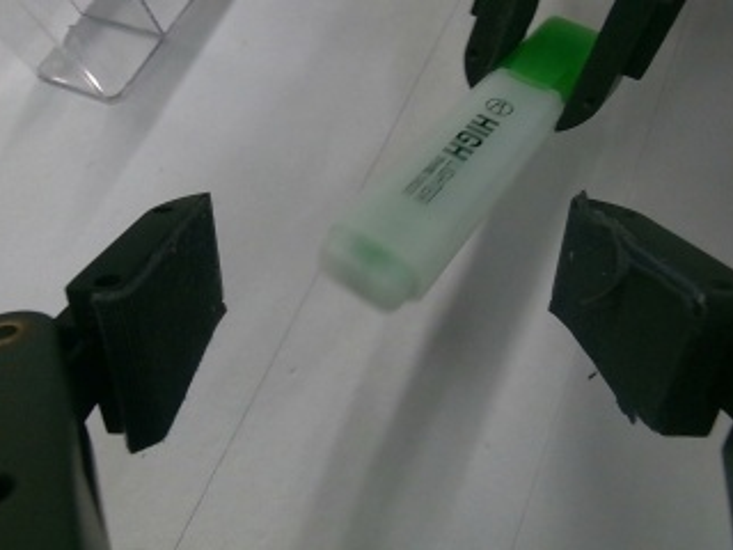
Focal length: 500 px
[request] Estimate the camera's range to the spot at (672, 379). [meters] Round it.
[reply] 0.08 meters
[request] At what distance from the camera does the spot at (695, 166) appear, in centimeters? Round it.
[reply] 18 centimeters
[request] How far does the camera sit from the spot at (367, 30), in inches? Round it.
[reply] 9 inches
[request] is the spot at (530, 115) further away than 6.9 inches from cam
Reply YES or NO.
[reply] NO
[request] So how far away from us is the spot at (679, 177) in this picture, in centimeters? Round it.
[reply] 18 centimeters
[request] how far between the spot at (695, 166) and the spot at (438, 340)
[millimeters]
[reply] 112 millimeters
